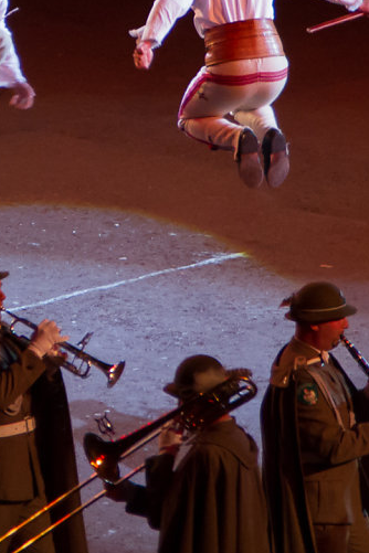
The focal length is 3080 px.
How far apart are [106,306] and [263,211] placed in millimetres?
4100

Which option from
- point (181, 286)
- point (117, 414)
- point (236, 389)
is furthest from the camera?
point (181, 286)

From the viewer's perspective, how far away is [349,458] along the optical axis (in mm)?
12129

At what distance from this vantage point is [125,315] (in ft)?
66.9

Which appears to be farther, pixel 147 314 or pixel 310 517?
pixel 147 314

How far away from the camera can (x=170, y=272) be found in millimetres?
21992

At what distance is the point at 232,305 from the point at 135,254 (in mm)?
1966

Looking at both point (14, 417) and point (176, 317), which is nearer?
point (14, 417)

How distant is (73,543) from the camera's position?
13.0m

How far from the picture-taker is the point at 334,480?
12349mm

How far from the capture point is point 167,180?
2582cm

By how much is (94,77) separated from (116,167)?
4.98 metres

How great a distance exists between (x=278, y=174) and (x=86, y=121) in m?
8.64

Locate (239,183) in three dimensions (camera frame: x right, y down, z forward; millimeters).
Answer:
(461, -782, 25941)

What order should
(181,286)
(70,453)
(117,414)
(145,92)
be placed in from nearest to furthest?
(70,453) → (117,414) → (181,286) → (145,92)

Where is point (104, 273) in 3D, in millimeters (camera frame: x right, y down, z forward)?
(-570, -23, 21889)

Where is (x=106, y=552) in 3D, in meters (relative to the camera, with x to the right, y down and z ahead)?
(-0.38, 1.35, 15.12)

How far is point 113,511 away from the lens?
52.7 feet

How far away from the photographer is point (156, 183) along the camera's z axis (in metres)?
25.6

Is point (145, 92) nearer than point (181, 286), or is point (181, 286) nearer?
point (181, 286)

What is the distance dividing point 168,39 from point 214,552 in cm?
2378

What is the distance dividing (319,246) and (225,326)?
3143 mm

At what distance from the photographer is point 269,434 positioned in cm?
1235
